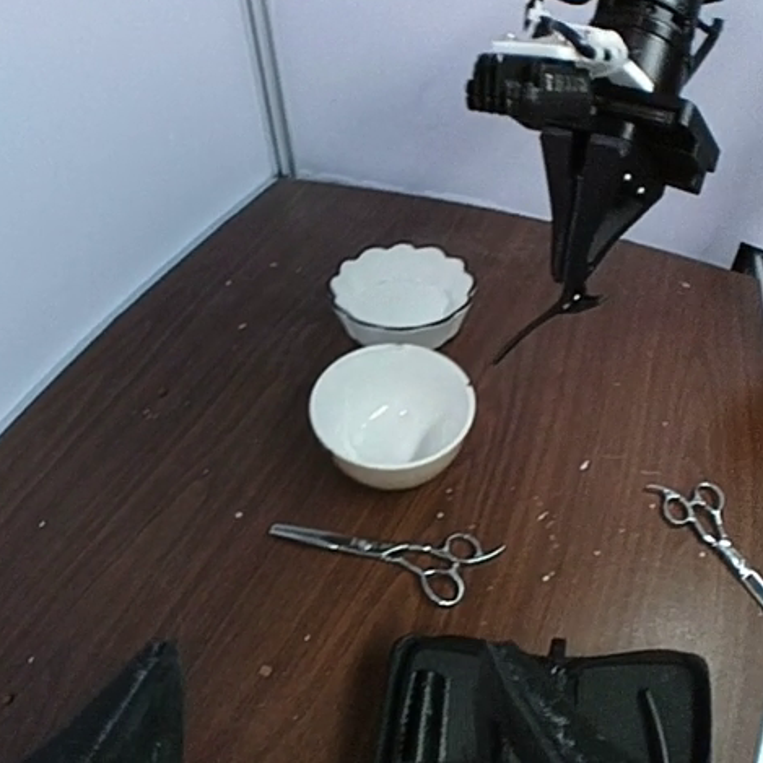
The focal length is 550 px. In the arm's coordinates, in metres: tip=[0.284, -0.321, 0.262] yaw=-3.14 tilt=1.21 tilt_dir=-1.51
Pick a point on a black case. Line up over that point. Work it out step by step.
Black case: at (540, 715)
Where the gripper would land: below the picture
Gap right in the picture ≈ 0.033 m
Gap up in the picture ≈ -0.015 m (measured parallel to the ground, though from here the point appears above the landing spot)
Picture right, in the arm's axes = (cos(yaw), sin(yaw)) = (cos(-3.14), sin(-3.14)) = (-1.000, -0.002)
Picture up, in the arm's axes = (-sin(yaw), cos(yaw)) = (0.002, -1.000)
Move = gap right × picture right + gap up × picture up = 0.033 × (-1.000, -0.002) + (-0.015) × (0.002, -1.000) = (-0.033, 0.015) m
Goal = tip + move = (0.284, -0.321) + (-0.033, 0.015) = (0.251, -0.306) m
Length of the move = √((-0.033)² + 0.015²) = 0.036 m
Lined up already (within 0.02 m)? 0.036 ≥ 0.02, so no
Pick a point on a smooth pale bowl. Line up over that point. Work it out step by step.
Smooth pale bowl: at (392, 405)
Where the gripper would land: below the picture
Gap right in the picture ≈ 0.017 m
Gap up in the picture ≈ 0.270 m
Picture right, in the arm's axes = (cos(yaw), sin(yaw)) = (cos(-3.14), sin(-3.14)) = (-1.000, -0.002)
Picture up, in the arm's axes = (-sin(yaw), cos(yaw)) = (0.002, -1.000)
Move = gap right × picture right + gap up × picture up = 0.017 × (-1.000, -0.002) + 0.270 × (0.002, -1.000) = (-0.016, -0.270) m
Goal = tip + move = (0.284, -0.321) + (-0.016, -0.270) = (0.268, -0.591) m
Length of the move = √((-0.016)² + (-0.270)²) = 0.270 m
Lined up already (within 0.02 m)? 0.270 ≥ 0.02, so no
